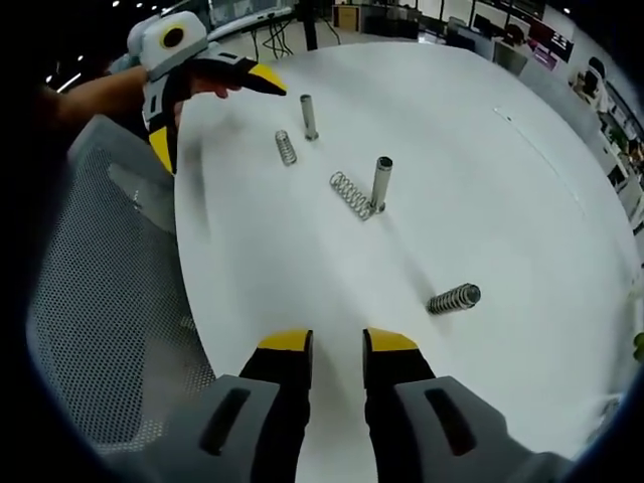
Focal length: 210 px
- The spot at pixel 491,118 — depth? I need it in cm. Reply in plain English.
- The spot at pixel 491,118 lies at roughly 26.5 centimeters from the camera.
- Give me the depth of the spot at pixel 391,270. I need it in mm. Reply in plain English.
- The distance from the camera to the spot at pixel 391,270 is 165 millimeters.
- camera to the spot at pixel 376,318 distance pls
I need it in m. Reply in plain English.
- The distance from the camera to the spot at pixel 376,318 is 0.150 meters.
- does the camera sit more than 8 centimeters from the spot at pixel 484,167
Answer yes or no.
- Yes.
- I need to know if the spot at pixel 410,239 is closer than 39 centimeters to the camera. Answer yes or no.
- Yes.
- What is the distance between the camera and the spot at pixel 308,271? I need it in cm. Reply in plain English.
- In camera coordinates, the spot at pixel 308,271 has a depth of 16.9 centimeters.
